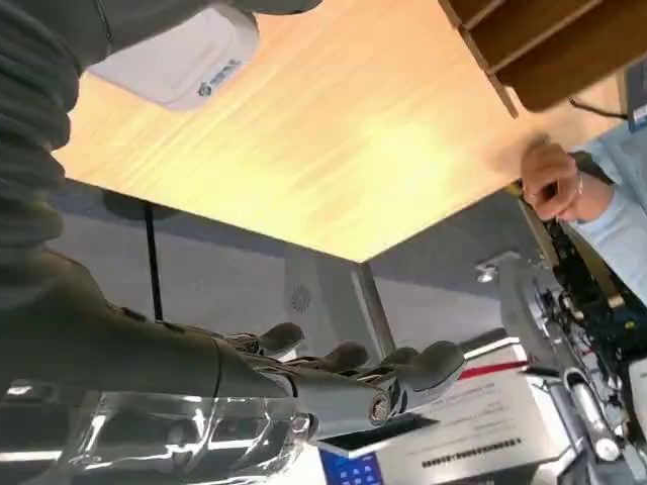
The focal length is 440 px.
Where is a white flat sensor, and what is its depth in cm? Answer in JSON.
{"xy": [177, 56], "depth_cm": 25.7}
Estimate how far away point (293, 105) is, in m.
0.35
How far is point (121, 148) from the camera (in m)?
0.34
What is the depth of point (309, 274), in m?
1.55
